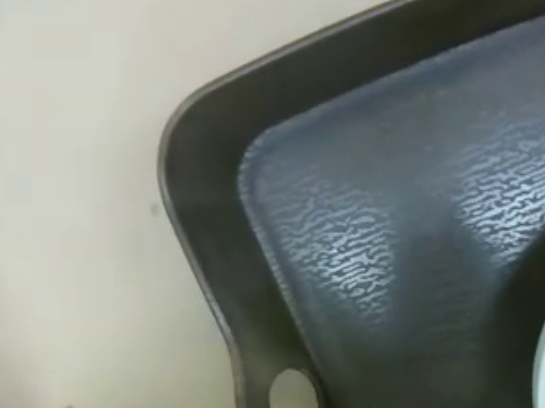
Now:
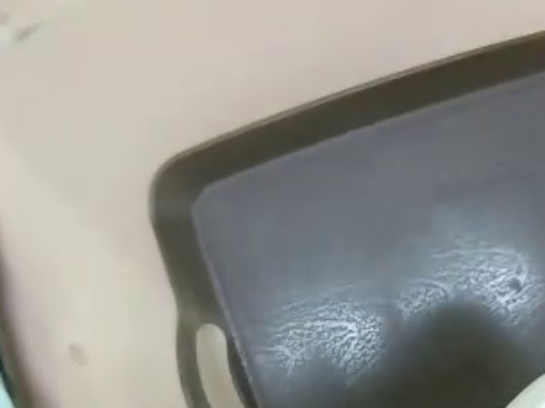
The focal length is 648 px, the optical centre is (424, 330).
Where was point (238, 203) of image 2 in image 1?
[320, 164]
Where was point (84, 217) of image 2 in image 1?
[56, 205]
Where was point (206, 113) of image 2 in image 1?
[250, 11]
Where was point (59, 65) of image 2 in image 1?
out of view
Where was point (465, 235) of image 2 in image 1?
out of view
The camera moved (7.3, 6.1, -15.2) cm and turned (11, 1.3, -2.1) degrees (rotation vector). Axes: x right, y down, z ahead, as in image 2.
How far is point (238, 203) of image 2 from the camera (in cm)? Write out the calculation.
Same point in image 1: (320, 164)
Lens distortion: too large to triangulate
Estimated depth ≈ 37.8 cm
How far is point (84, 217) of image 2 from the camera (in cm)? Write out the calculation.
Same point in image 1: (56, 205)
Lens distortion: too large to triangulate
Estimated depth ≈ 36.7 cm
